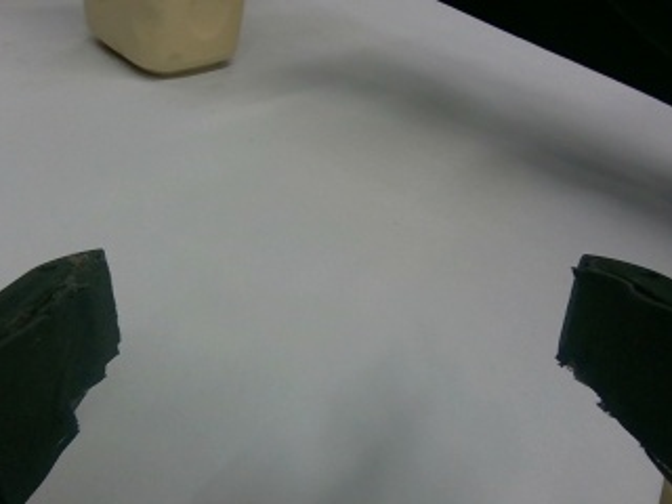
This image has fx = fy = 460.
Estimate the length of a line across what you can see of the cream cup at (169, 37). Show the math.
Physical span ~ 9.1 cm
Endpoints: (95, 37), (238, 37)
Span in pixels = 238 - 95 = 143 px
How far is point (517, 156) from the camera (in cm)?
32.2
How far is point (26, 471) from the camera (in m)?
0.061
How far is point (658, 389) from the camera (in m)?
0.068
